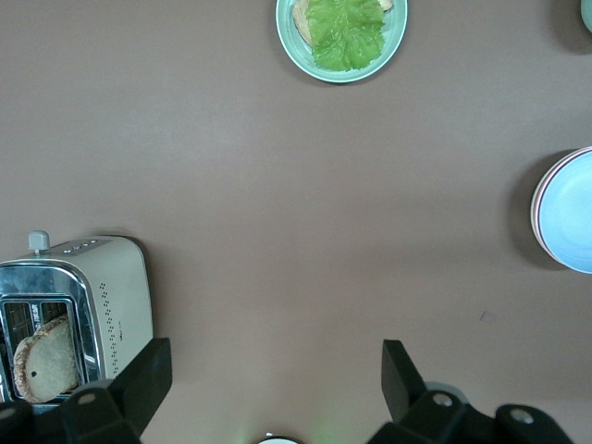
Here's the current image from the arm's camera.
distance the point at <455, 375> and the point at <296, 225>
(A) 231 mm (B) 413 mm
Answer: B
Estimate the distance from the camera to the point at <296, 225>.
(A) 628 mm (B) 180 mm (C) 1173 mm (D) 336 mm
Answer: A
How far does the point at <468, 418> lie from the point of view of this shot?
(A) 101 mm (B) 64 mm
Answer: A
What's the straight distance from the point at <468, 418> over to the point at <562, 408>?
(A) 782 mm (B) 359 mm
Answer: A
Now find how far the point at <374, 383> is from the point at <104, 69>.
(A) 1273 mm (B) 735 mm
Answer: B
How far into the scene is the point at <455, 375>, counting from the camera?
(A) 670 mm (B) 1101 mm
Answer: A
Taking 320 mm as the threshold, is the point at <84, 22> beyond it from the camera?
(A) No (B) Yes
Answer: B
